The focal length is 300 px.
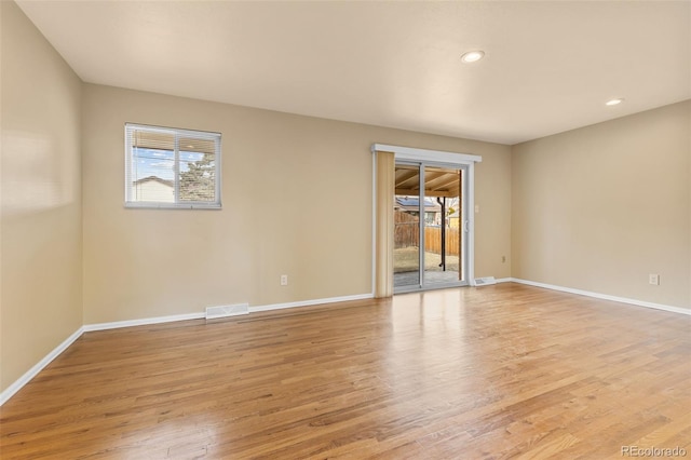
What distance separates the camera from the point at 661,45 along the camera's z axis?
240cm

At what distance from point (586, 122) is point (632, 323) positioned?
109 inches

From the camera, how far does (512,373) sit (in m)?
2.22

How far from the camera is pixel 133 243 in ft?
10.5

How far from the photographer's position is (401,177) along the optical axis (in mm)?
4863

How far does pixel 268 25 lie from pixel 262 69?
25.6 inches

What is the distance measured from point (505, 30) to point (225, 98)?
2.83 metres

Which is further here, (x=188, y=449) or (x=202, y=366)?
(x=202, y=366)

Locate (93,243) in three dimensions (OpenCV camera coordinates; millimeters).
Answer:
(-2569, 138, 3076)

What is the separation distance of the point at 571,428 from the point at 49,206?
3.85 metres

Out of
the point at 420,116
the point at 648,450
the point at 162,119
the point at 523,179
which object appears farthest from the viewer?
the point at 523,179

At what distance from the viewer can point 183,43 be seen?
2.37 meters

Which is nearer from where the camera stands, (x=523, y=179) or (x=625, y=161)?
(x=625, y=161)

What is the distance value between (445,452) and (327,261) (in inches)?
113

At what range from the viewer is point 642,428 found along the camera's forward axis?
163cm

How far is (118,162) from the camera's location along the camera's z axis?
10.3 feet

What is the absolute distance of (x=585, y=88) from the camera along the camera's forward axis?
3.15m

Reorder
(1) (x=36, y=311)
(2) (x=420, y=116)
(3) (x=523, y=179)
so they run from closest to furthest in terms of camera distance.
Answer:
(1) (x=36, y=311)
(2) (x=420, y=116)
(3) (x=523, y=179)

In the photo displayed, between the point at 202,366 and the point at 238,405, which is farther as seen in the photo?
the point at 202,366

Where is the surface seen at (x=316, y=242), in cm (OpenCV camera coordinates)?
(-39, 17, 409)

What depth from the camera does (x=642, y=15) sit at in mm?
2051

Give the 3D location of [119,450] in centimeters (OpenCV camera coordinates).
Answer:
(-109, 107, 146)

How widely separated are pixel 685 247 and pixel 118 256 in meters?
6.42
